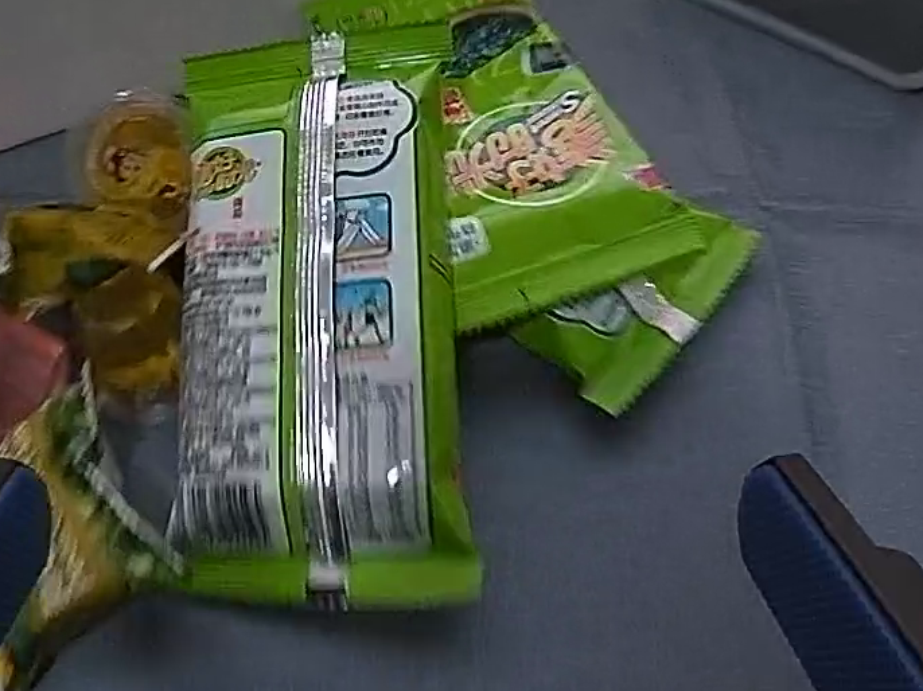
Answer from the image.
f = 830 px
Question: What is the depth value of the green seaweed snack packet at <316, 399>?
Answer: 193 mm

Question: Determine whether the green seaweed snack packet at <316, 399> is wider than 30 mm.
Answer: Yes

